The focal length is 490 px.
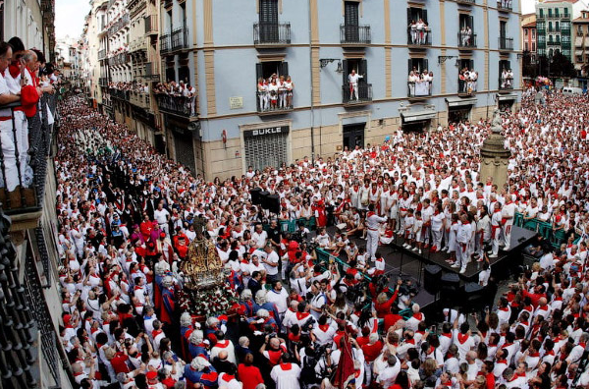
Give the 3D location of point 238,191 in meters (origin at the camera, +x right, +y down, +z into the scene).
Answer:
(-2.03, -0.17, 17.69)

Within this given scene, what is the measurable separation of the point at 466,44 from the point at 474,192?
19.6 m

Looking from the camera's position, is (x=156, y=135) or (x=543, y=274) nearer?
(x=543, y=274)

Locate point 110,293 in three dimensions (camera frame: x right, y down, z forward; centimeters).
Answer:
(-360, 190, 986)

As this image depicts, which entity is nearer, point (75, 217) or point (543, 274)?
point (543, 274)

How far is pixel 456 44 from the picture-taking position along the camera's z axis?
30.8 metres

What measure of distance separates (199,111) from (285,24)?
232 inches

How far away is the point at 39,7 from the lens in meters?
18.1

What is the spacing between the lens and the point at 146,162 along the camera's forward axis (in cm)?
2275

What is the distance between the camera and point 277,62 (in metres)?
22.9

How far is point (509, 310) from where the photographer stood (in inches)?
369

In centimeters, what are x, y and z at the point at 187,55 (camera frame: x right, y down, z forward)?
(-499, -655, 2249)

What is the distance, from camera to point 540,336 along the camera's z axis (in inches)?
339

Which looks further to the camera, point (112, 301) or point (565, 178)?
point (565, 178)

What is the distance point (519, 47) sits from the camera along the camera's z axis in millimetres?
36379

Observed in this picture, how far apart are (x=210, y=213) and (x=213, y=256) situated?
4169 mm

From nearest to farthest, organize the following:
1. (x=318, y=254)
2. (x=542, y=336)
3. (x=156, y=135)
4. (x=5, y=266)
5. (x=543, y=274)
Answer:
(x=5, y=266) < (x=542, y=336) < (x=543, y=274) < (x=318, y=254) < (x=156, y=135)

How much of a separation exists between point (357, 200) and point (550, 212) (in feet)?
19.6

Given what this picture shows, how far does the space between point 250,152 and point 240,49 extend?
188 inches

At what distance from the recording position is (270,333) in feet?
28.6

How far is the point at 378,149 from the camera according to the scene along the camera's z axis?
24.2 metres

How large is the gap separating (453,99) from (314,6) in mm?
12462

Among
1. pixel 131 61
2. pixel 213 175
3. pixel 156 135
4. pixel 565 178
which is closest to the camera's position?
pixel 565 178
